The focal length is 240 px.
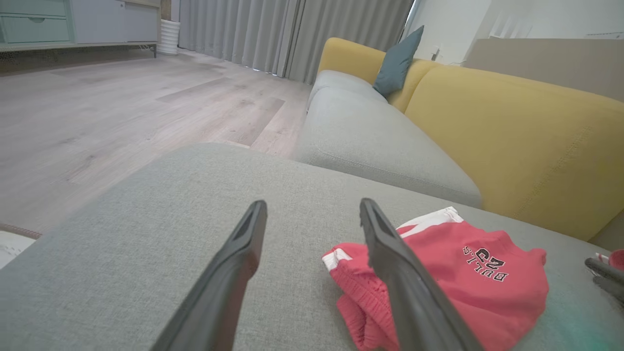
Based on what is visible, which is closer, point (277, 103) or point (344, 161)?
point (344, 161)

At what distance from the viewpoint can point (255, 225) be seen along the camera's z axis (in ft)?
0.297

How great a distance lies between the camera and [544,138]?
0.602 meters

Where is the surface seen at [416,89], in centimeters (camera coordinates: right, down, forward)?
(66.3, -61.9, 150.9)

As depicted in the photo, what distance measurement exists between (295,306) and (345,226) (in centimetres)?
13.4

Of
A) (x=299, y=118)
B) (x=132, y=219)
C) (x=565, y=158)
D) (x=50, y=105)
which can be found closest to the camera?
(x=132, y=219)

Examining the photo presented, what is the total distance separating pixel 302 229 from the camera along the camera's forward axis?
295 mm

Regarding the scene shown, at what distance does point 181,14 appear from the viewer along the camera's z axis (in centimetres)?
320.1

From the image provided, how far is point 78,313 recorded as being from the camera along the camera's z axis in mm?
171

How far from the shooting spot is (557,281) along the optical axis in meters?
0.329

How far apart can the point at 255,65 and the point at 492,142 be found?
3469mm

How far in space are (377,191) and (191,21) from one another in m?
4.056

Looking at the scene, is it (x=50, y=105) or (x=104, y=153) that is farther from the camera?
(x=50, y=105)

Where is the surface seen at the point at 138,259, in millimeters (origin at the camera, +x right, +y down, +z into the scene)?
(-162, 68, 216)

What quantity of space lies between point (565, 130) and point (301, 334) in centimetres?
77.9

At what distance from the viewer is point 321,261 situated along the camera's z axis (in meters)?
0.259

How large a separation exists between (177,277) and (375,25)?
3.879m

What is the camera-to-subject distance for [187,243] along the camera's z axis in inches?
9.51

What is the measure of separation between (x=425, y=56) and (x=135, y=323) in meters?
2.769

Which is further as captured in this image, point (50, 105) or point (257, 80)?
point (257, 80)

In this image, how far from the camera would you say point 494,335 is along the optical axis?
0.202 m

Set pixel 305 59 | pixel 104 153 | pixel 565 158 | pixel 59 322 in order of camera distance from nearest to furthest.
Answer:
pixel 59 322 < pixel 565 158 < pixel 104 153 < pixel 305 59

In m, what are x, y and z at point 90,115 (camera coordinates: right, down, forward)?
(-1.106, -0.352, 1.140)
